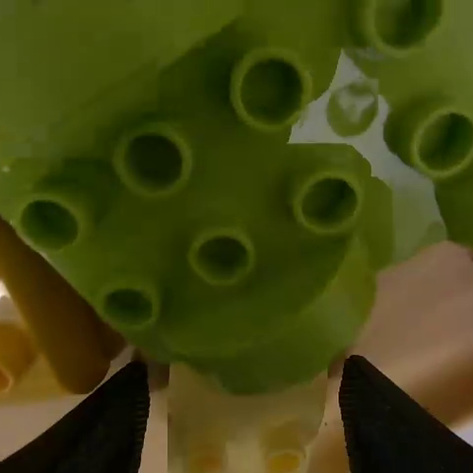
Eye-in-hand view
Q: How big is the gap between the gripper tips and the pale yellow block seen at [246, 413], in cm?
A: about 1.0 cm
